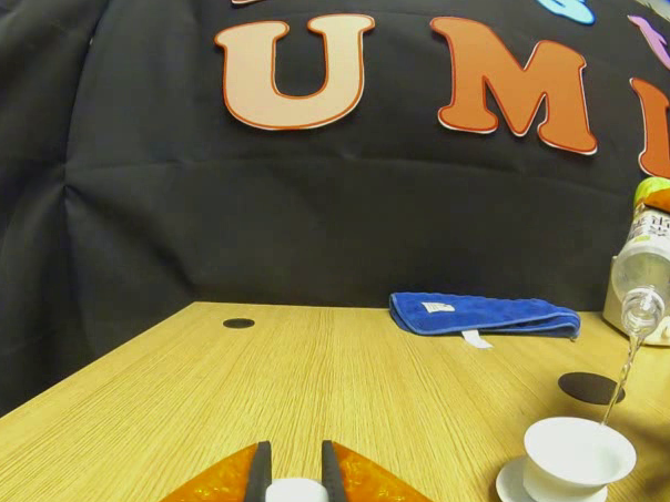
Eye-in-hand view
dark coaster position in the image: (588, 388)
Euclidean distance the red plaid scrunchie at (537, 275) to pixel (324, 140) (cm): no red plaid scrunchie visible
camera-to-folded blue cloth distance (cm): 59.2
